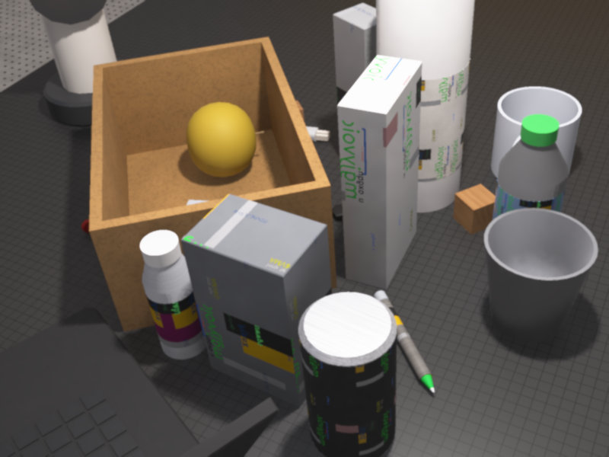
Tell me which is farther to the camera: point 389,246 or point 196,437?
point 389,246

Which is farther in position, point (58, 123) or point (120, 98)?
point (58, 123)

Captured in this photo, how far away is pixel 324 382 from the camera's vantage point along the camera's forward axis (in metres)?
0.478

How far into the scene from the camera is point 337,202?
0.780 meters

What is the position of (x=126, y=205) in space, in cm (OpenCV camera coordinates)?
(-19.1, -2.5, 77.8)

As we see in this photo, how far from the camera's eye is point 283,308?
20.02 inches

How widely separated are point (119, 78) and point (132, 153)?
0.331 ft

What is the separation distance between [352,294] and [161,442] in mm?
190

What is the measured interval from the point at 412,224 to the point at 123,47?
62.3 centimetres

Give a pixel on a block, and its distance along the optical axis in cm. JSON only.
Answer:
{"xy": [474, 208], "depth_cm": 70.7}

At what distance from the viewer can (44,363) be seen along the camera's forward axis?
620 mm

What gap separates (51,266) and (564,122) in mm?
564

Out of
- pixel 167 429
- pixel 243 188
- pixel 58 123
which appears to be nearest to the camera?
pixel 167 429

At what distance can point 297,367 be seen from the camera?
55.2cm

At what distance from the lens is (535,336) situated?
606mm

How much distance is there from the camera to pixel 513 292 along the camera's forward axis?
0.574 metres

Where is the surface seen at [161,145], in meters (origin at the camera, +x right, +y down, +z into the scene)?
(-0.174, -0.101, 0.879)

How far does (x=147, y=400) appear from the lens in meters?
0.582
